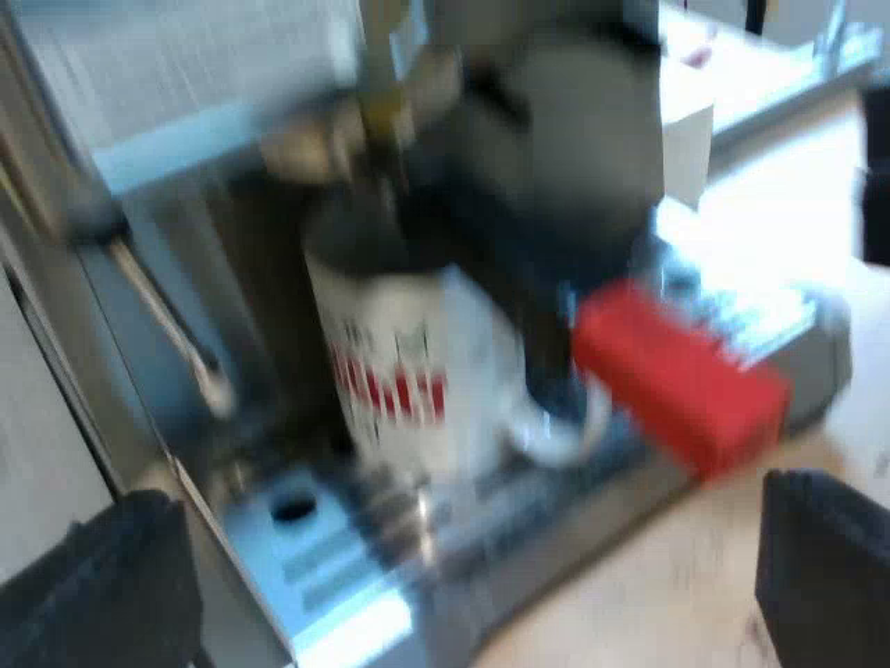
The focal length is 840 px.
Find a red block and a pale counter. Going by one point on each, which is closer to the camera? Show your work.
Red block: pixel (682, 376), depth ≈ 17.5 cm
Pale counter: pixel (779, 68), depth ≈ 67.6 cm
Compare the depths: 17.5 < 67.6
Answer: red block
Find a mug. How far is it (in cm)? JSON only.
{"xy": [403, 376], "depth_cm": 30.3}
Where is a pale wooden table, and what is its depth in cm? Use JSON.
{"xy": [668, 597], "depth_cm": 35.5}
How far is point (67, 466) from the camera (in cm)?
36.5
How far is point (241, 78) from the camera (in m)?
0.183
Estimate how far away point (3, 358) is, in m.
0.421
